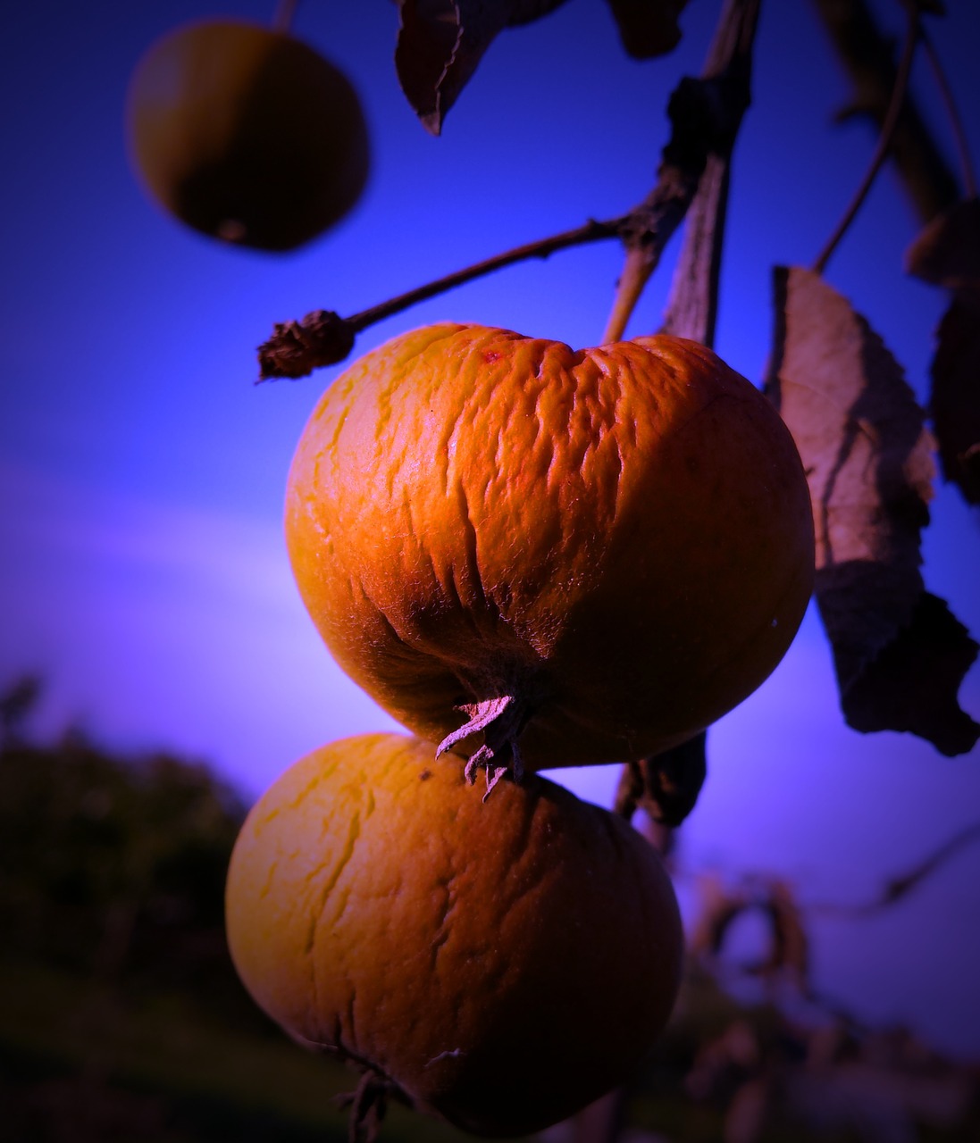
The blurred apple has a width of 5.8 cm.
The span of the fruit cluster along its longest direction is 7.5 cm.
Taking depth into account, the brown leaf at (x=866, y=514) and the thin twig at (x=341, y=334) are 6.6 cm apart.
